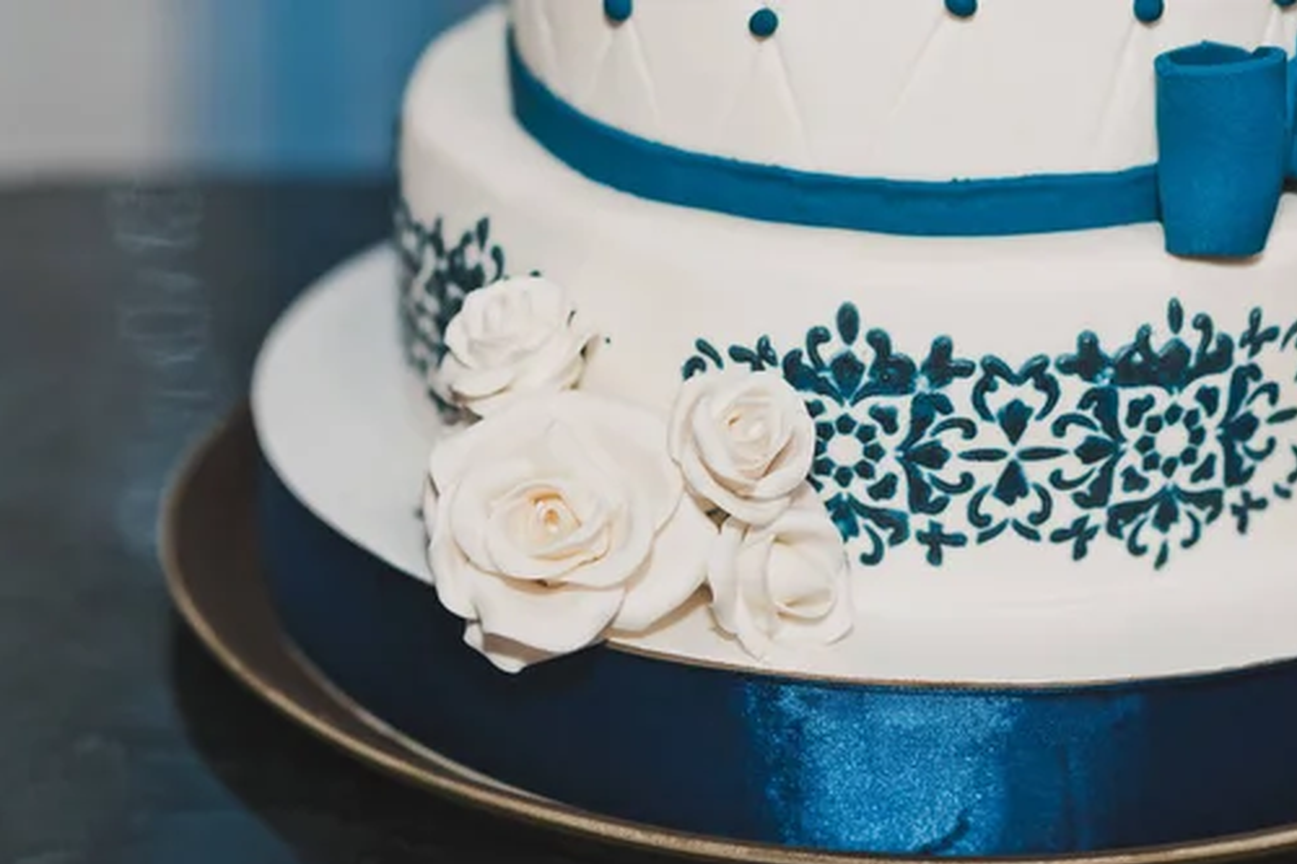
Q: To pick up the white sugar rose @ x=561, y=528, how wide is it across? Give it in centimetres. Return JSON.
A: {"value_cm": 5.3}
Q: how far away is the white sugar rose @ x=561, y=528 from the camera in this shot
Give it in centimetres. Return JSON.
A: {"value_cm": 82.1}
